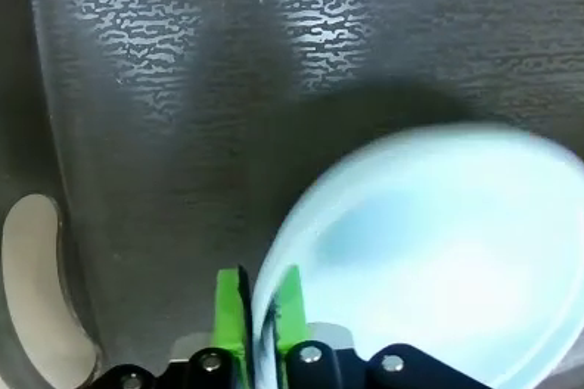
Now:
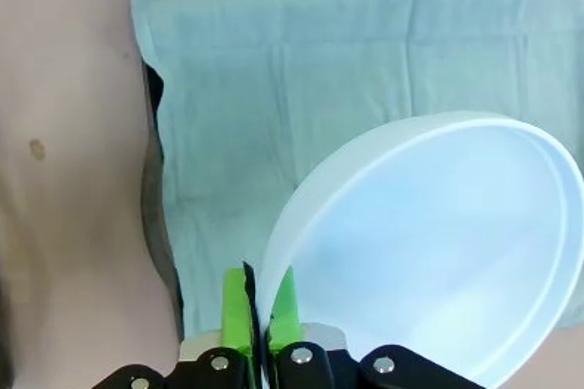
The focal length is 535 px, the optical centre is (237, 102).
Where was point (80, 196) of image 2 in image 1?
out of view
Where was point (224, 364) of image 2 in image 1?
on the gripper
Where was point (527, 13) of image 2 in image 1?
out of view
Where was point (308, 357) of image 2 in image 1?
on the gripper
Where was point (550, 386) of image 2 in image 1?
out of view
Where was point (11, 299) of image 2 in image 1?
out of view
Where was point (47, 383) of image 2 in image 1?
out of view
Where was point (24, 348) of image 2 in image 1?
out of view
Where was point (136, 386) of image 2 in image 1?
on the gripper
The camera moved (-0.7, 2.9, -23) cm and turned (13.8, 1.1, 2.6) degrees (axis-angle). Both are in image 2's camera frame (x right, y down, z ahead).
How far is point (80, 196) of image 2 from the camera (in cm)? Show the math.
Same point in image 1: out of view, so can't triangulate
Depth by eye: about 37.7 cm
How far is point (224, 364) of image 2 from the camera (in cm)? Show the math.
Same point in image 1: it moves with the camera, so can't triangulate
Depth by eye: about 10.8 cm
